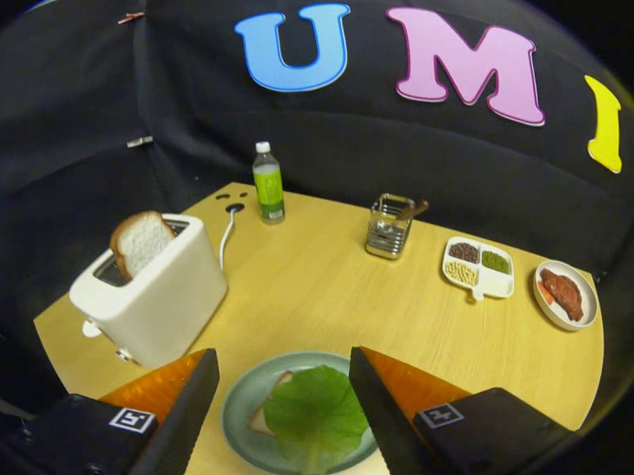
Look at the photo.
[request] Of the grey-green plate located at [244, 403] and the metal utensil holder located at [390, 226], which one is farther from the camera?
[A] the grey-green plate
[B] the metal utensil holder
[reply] [B]
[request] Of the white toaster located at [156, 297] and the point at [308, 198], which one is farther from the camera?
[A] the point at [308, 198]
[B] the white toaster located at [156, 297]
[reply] [A]
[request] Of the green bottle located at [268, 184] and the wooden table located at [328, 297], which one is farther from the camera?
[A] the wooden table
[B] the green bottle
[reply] [B]
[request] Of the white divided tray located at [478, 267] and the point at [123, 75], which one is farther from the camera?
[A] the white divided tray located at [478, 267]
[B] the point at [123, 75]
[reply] [B]
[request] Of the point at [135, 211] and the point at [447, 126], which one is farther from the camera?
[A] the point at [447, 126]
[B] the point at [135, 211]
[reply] [B]
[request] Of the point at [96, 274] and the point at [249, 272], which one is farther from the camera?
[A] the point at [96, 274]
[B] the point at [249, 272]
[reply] [B]
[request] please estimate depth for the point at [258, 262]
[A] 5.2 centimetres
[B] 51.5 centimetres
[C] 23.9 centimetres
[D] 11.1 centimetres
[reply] [B]
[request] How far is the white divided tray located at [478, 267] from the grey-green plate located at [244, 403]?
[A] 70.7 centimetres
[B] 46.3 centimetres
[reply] [B]
